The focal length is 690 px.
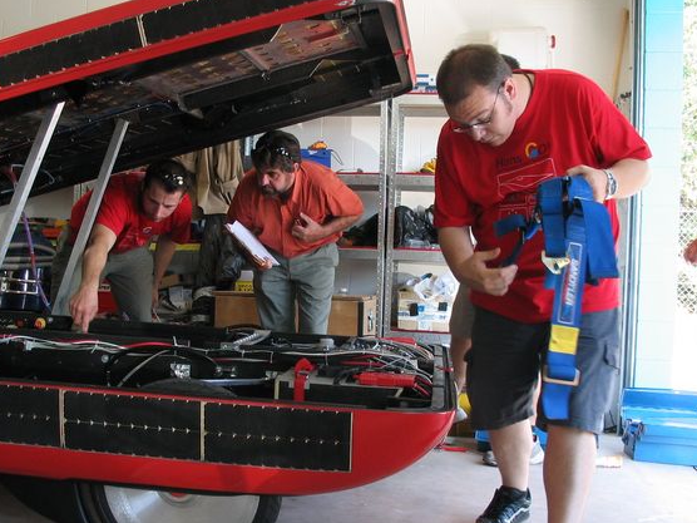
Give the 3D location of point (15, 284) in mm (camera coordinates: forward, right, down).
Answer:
(3224, -1569, 106)

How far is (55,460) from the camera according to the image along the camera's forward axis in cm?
188

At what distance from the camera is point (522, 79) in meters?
2.12

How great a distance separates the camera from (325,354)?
2.41m

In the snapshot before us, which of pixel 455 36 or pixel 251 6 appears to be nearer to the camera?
pixel 251 6

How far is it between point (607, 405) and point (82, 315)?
183cm

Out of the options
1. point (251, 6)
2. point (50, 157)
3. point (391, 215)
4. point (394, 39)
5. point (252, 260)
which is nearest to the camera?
point (251, 6)

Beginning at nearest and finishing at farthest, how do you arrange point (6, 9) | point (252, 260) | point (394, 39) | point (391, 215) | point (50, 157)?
point (394, 39) → point (50, 157) → point (252, 260) → point (391, 215) → point (6, 9)

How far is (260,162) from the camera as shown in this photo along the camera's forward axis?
332cm

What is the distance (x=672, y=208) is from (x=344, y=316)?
2137mm

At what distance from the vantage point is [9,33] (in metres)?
5.91

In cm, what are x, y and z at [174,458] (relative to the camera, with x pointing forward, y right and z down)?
(183, -46, 53)

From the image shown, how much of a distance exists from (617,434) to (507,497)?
2.04 meters

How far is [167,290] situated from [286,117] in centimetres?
274

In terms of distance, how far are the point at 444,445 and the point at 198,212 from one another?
8.32 feet

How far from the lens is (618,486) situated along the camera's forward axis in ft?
10.5

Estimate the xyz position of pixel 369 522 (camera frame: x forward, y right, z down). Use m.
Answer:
(2.55, 0.08, 0.96)

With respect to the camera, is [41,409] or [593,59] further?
[593,59]

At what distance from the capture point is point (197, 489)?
1870mm

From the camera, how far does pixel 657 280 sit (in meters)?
4.32

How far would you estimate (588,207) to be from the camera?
1.82 meters

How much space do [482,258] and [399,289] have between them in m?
2.71
